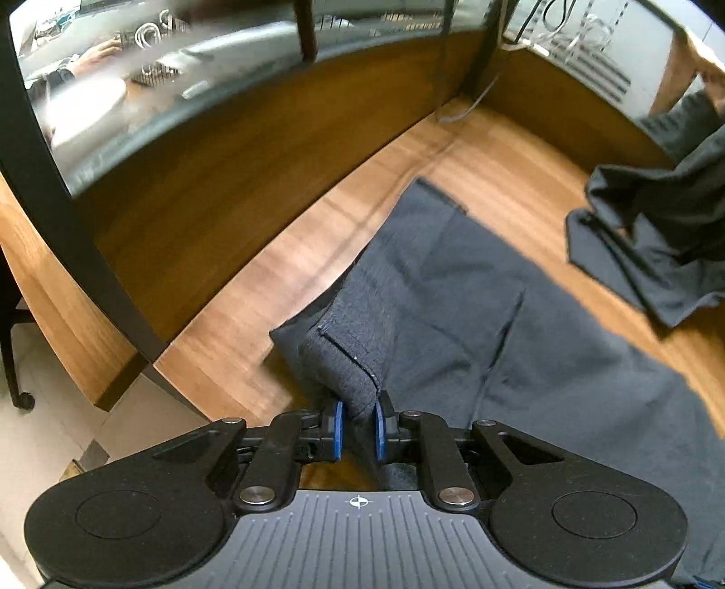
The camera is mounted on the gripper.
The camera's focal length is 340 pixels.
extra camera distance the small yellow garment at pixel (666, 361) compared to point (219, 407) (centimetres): Not found.
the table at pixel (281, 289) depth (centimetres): 22.6
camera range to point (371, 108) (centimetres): 23.9
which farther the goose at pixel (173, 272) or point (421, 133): Can't see any goose.
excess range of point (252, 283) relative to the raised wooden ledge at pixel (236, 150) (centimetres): 7.8
